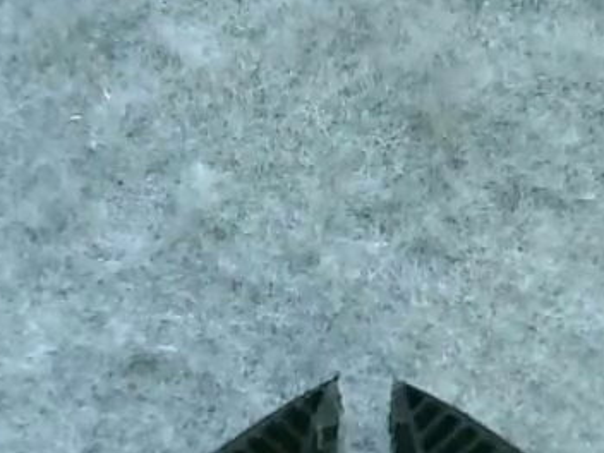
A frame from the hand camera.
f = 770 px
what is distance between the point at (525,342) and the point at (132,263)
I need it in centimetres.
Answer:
7.1
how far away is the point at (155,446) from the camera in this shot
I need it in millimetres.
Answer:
137
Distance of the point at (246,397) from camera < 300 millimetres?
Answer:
Yes.
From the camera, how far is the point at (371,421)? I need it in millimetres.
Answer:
131
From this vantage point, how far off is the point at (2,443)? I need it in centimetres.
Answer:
14.3
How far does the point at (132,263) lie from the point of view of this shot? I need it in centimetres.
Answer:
14.4
